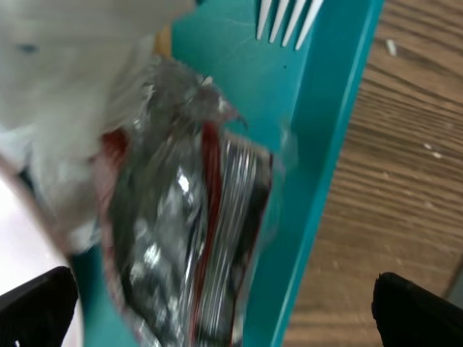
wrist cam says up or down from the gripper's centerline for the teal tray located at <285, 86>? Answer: Move up in the image.
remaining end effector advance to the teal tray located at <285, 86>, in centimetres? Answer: 5.6 centimeters in the pointing direction.
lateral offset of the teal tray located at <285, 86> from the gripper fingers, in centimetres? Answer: Estimate: 2.4 centimeters right.
